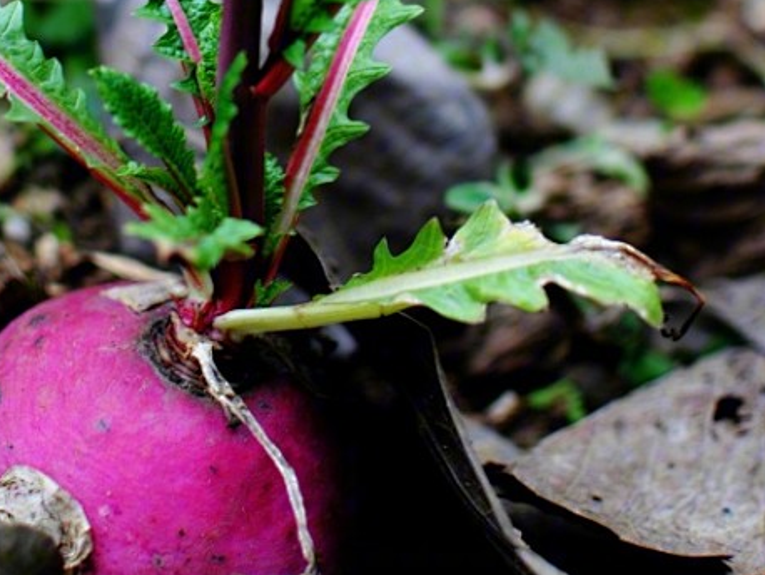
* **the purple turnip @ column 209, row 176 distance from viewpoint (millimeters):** 362
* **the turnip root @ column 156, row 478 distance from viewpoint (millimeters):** 362
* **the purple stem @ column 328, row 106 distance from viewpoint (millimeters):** 379
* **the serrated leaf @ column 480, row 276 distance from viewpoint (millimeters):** 348
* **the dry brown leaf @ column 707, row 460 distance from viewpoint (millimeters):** 407
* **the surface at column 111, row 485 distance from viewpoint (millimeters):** 362
